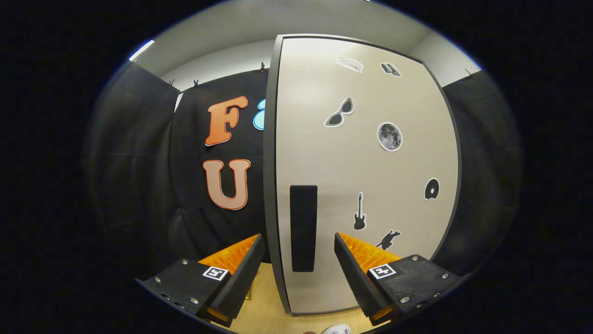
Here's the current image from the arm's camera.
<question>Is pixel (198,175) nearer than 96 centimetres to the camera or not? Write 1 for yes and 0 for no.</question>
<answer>1</answer>
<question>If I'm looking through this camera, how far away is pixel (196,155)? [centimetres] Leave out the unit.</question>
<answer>72.4</answer>
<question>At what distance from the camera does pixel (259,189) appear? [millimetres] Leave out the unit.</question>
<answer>704</answer>
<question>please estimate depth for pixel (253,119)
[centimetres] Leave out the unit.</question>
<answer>70.5</answer>
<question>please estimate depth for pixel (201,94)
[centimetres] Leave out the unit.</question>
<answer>72.0</answer>
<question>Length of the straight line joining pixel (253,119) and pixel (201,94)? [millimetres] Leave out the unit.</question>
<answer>514</answer>
